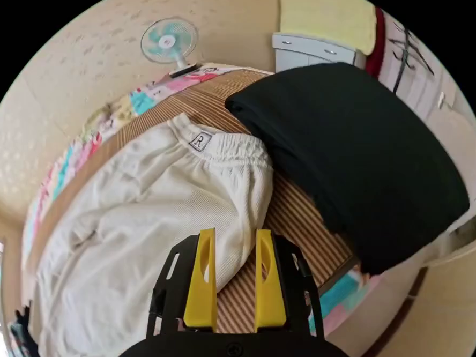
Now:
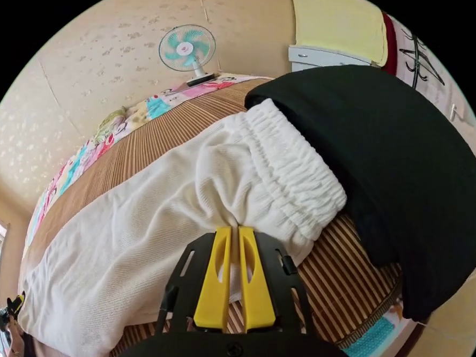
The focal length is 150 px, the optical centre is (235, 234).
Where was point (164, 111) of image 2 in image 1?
[149, 107]
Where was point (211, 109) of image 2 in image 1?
[194, 104]
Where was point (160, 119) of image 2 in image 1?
[145, 116]
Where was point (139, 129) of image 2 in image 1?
[126, 126]
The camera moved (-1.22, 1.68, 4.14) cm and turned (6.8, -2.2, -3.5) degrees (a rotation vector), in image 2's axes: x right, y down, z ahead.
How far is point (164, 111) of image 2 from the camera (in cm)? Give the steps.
In image 1: (149, 107)
Lens distortion: too large to triangulate
Estimated depth ≈ 48.3 cm
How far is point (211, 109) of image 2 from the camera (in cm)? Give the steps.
In image 1: (194, 104)
Lens distortion: too large to triangulate
Estimated depth ≈ 37.4 cm
